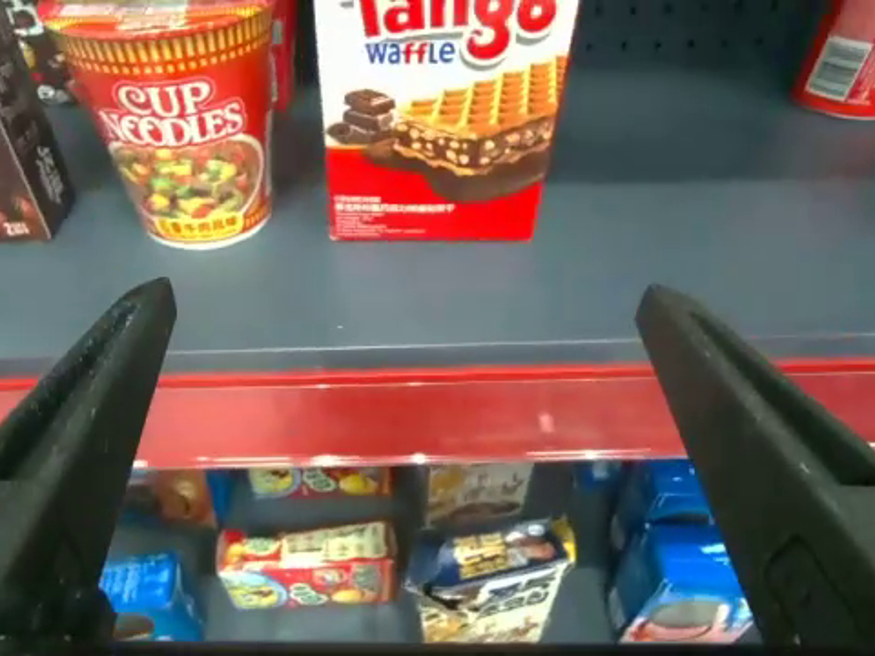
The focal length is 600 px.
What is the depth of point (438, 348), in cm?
23.2
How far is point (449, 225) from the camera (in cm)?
27.5
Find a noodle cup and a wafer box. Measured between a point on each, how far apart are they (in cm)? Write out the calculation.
Noodle cup: pixel (170, 119), depth: about 23.0 cm
Wafer box: pixel (449, 119), depth: about 24.1 cm
Gap in the image plane: about 11.0 cm
Depth gap = 24.1 - 23.0 = 1.1 cm
Distance = sqrt(gap in the image plane^2 + depth gap^2) = sqrt(11.0^2 + 1.1^2) = 11.1 cm
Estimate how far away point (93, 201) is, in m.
0.311
